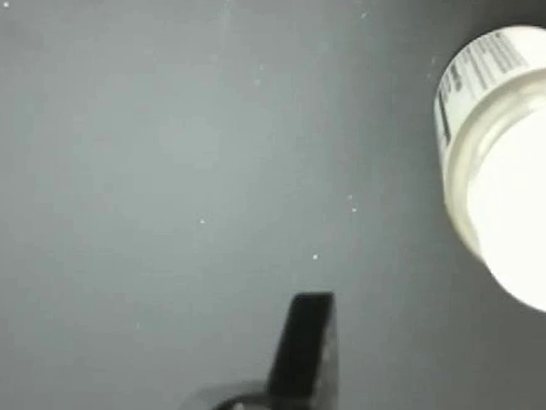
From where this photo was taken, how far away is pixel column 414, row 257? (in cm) Maybe 29.1cm.
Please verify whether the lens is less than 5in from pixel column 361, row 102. no
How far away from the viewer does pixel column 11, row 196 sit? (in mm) 303mm.
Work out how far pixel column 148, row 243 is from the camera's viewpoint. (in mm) Somewhere near 302mm.
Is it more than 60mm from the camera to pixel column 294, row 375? yes
